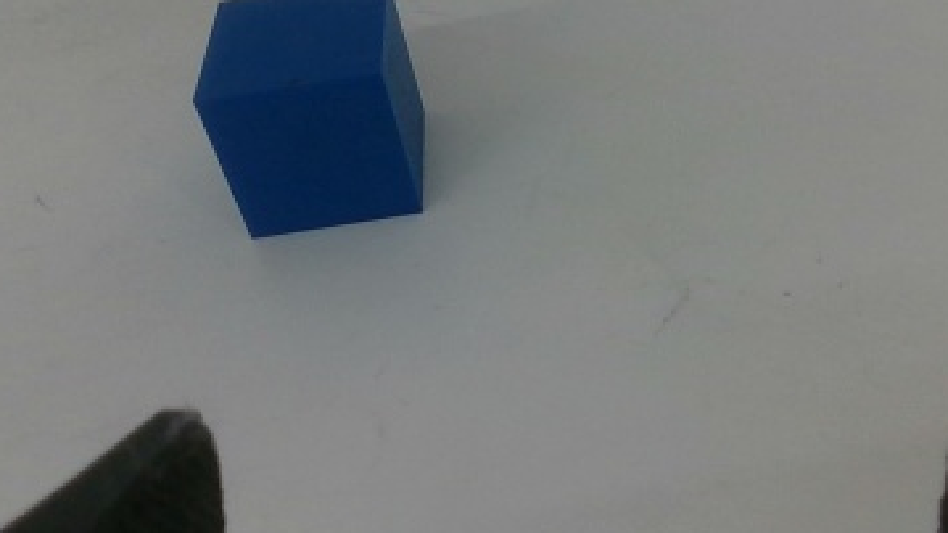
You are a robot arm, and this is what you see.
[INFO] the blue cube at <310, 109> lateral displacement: 62 millimeters to the left
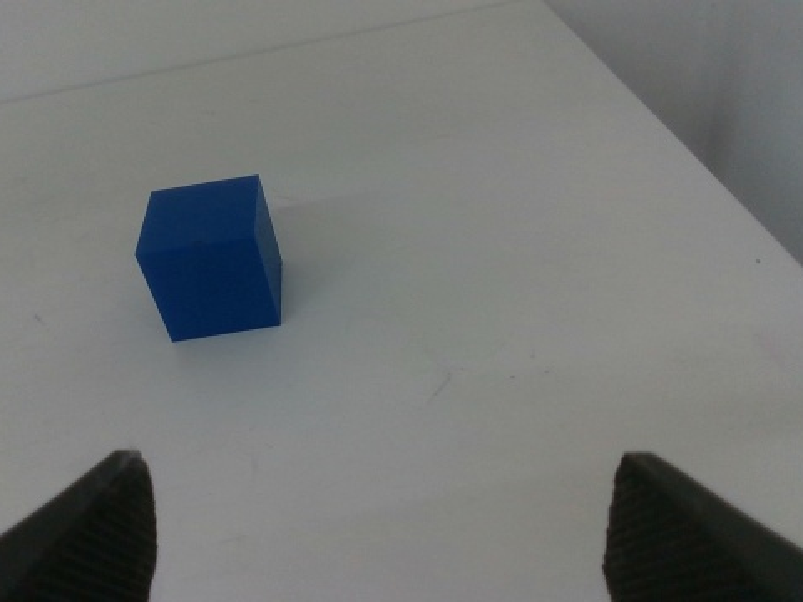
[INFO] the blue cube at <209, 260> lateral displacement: 62 millimeters to the left
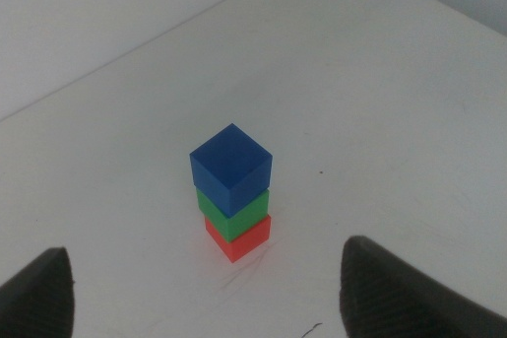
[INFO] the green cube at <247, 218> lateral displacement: 44 millimeters to the right
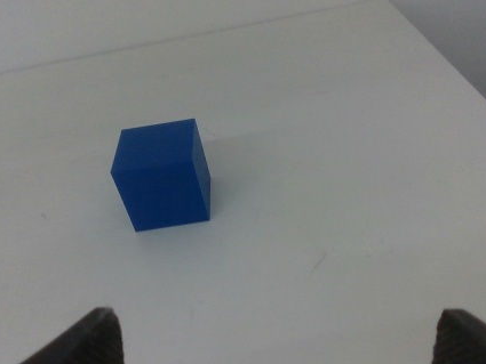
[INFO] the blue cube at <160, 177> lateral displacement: 62 millimeters to the left
